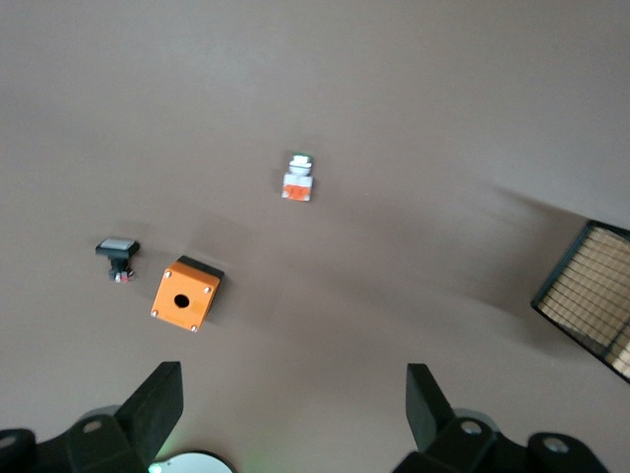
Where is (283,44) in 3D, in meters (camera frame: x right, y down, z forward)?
(-0.047, -0.260, 0.504)

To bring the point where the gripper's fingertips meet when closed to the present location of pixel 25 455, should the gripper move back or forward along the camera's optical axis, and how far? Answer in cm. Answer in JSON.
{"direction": "back", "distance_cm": 6.8}

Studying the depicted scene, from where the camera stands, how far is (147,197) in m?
0.560

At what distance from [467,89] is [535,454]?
0.519 meters

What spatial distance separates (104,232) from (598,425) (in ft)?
2.899

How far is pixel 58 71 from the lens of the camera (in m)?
0.513

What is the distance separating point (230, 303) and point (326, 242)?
0.592ft

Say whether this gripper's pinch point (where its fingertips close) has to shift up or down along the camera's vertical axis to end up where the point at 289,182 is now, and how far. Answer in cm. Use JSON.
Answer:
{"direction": "up", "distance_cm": 14.2}

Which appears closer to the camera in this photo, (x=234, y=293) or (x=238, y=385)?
(x=234, y=293)

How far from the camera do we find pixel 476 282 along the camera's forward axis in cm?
59.3

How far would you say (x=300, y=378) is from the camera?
641 mm

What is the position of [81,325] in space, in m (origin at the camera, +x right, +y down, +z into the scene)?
(-0.386, 0.138, 0.616)

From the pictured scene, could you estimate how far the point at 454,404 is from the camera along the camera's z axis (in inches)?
25.64

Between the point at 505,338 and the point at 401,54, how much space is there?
0.465m

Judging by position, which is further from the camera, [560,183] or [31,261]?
[31,261]

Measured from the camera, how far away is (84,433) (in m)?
0.101

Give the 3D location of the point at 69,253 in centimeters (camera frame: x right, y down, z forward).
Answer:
(-38.4, 2.0, 58.4)

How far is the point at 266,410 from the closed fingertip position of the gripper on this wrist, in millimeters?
551

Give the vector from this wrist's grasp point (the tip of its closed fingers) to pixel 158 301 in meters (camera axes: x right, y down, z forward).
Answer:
(-0.214, 0.023, 0.371)

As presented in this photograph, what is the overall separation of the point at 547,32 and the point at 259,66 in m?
0.384

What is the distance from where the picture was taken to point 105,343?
0.625 meters

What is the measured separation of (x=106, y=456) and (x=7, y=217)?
0.643 meters

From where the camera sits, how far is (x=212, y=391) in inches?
25.54

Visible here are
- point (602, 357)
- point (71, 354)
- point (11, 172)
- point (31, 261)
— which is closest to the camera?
point (602, 357)

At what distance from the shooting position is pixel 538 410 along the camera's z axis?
25.72 inches

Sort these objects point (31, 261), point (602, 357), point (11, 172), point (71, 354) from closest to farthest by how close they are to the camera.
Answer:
point (602, 357) → point (11, 172) → point (31, 261) → point (71, 354)
